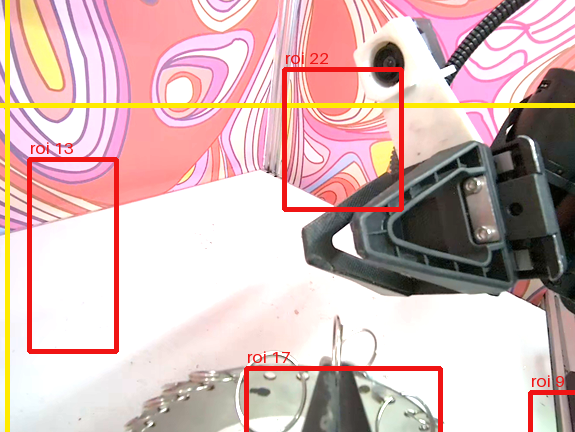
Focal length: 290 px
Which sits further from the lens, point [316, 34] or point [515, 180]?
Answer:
Point [316, 34]
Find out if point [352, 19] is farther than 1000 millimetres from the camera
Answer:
No
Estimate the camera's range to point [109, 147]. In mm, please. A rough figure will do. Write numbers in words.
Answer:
Five hundred eighty-two millimetres
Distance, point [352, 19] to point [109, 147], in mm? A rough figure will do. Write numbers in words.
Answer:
Five hundred forty-one millimetres
